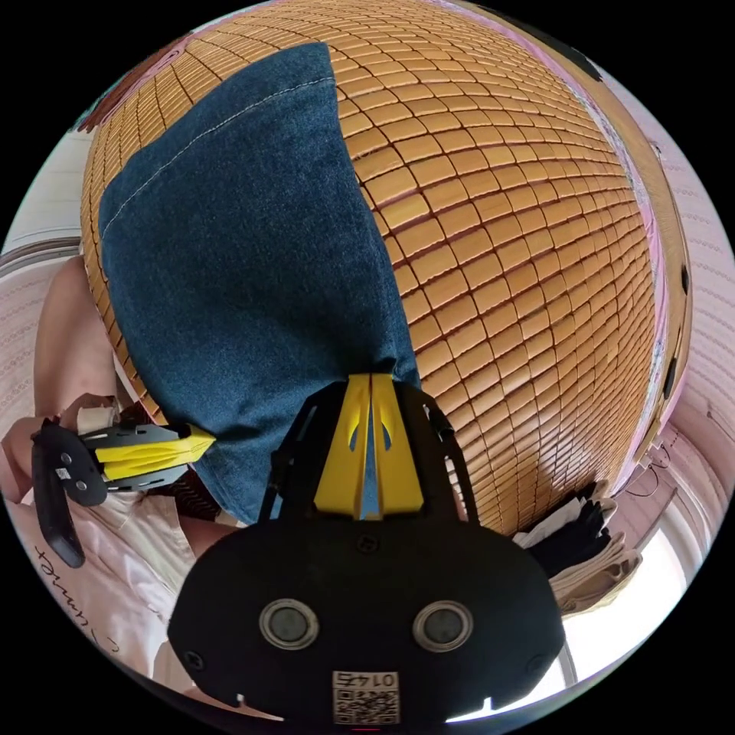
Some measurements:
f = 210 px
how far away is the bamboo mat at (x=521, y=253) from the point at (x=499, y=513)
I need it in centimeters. 41.4
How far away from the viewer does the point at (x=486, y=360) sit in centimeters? 20.2
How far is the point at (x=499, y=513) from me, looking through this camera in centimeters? 30.6
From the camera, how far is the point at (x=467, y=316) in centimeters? 18.6
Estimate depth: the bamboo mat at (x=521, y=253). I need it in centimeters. 16.4
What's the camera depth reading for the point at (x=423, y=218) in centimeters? 15.4
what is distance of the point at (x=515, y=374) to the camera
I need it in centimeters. 21.0
